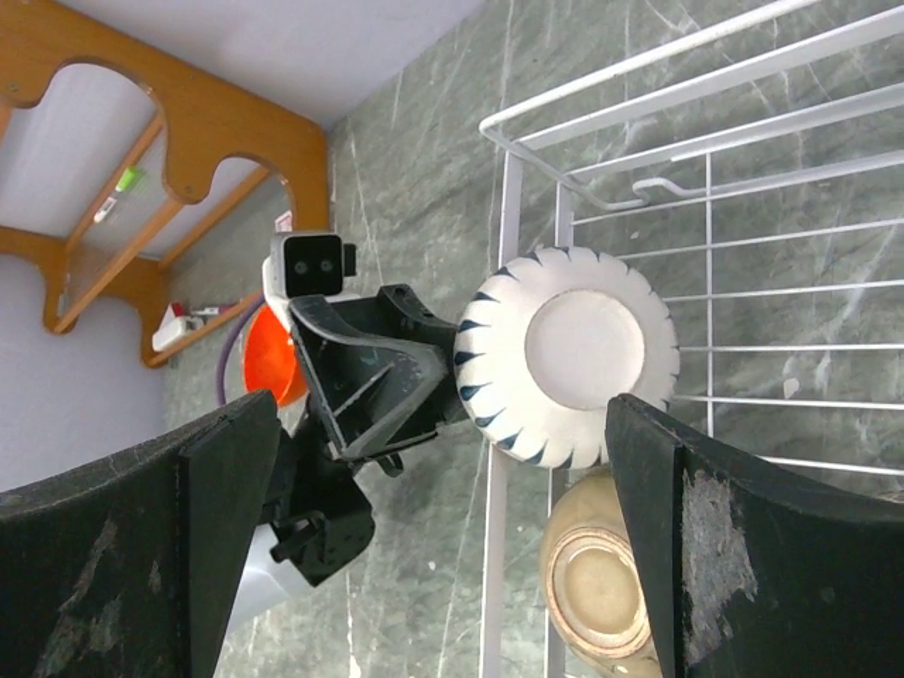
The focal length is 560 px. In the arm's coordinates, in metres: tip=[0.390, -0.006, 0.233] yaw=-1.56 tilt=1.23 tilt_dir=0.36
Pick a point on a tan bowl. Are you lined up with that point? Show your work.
Tan bowl: at (588, 572)
Spot straight below the gripper: (735, 425)
Gap right in the picture ≈ -0.034 m
Gap up in the picture ≈ -0.068 m
Picture right, in the arm's axes = (cos(yaw), sin(yaw)) = (cos(-1.56), sin(-1.56)) = (0.011, -1.000)
Picture up, in the arm's axes = (-sin(yaw), cos(yaw)) = (1.000, 0.011)
Move = gap right × picture right + gap up × picture up = -0.034 × (0.011, -1.000) + (-0.068) × (1.000, 0.011) = (-0.068, 0.033) m
Goal = tip + move = (0.390, -0.006) + (-0.068, 0.033) = (0.322, 0.027) m
Distance to move = √((-0.068)² + 0.033²) = 0.076 m
Lined up (within 0.02 m)? 0.076 ≥ 0.02, so no
